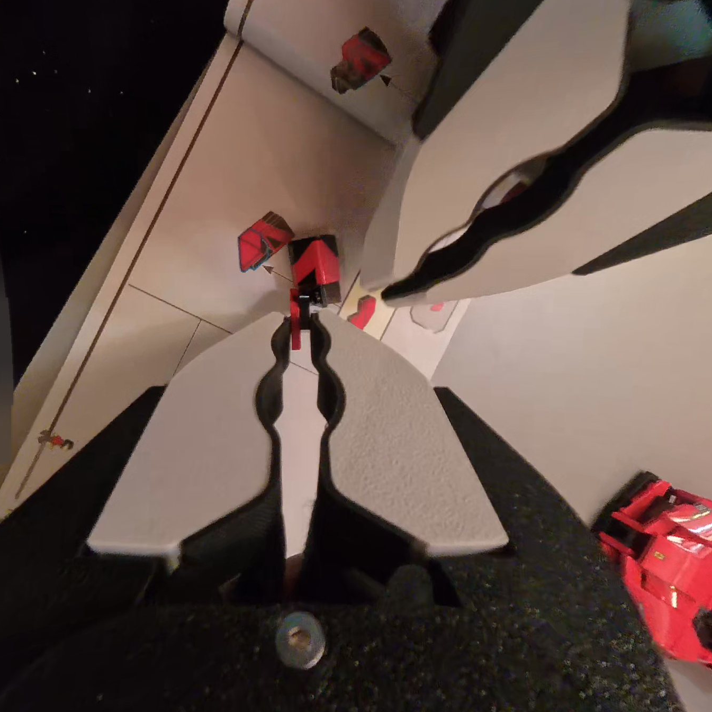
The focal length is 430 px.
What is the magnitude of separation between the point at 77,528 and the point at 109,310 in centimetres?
9.6

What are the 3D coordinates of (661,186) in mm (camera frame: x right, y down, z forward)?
(71, -41, 110)

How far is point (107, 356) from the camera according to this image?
13.8 centimetres

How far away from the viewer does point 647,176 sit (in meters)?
0.108

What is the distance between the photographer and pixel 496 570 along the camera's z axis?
6.5 cm

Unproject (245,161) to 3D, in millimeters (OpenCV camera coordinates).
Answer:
(-40, -69, 144)

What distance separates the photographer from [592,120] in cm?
9.9

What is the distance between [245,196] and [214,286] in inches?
1.32

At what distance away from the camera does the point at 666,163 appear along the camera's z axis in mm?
106

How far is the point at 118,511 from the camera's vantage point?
6.5 centimetres

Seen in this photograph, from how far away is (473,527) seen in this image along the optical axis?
0.070m

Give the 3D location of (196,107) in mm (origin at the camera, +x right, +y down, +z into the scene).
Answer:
(-55, -85, 136)

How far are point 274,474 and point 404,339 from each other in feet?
0.358

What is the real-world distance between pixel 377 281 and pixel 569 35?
0.074 metres

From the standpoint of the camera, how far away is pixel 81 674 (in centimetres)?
4.4

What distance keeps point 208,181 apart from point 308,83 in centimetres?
4.8

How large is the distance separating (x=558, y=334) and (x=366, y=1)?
5.84 inches

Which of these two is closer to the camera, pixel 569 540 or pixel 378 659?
pixel 378 659

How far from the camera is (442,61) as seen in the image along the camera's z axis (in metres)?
0.091
